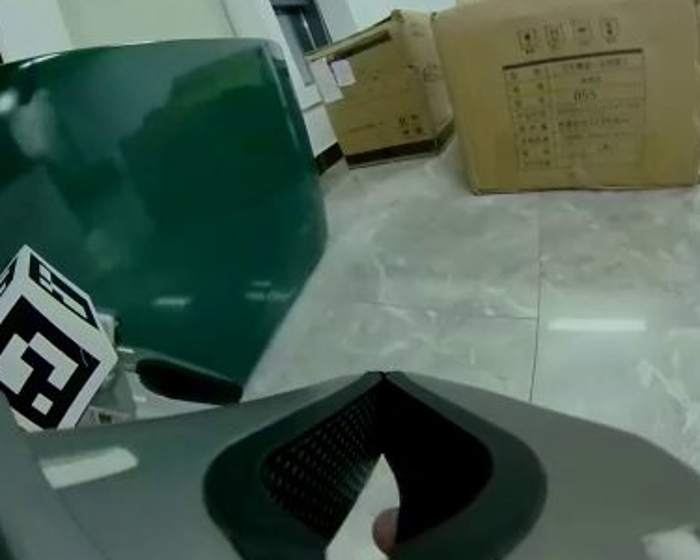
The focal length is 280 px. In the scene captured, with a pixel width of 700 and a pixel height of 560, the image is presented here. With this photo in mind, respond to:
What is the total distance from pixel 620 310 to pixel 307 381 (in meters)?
0.499

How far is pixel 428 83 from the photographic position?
861 millimetres

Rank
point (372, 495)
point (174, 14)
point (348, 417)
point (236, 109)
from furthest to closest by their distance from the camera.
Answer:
1. point (174, 14)
2. point (236, 109)
3. point (372, 495)
4. point (348, 417)

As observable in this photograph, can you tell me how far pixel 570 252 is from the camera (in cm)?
41.4

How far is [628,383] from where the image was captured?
9.48 inches

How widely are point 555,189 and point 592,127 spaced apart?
0.174m

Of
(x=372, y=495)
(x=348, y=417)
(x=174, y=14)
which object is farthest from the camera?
(x=174, y=14)

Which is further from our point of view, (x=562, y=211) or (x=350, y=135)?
(x=350, y=135)

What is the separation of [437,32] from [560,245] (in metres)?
0.504

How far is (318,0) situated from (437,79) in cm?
140.0

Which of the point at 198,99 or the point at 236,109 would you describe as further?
the point at 236,109

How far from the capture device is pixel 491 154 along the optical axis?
0.569 m

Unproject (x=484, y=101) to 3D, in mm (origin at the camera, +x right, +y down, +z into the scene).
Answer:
(282, -380, 491)

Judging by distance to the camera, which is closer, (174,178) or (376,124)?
(174,178)

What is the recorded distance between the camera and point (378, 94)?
0.935 m

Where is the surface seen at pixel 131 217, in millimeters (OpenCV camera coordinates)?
(-278, -71, 313)

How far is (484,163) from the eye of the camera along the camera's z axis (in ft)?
1.957

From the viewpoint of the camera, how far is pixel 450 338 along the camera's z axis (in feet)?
1.360

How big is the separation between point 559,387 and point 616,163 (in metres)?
0.507

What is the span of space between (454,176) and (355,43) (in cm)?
61.9

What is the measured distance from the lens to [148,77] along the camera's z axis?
0.286 meters

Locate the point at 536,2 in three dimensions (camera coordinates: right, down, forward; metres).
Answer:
(0.323, -0.495, 0.300)

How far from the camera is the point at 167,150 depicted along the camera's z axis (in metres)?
0.340
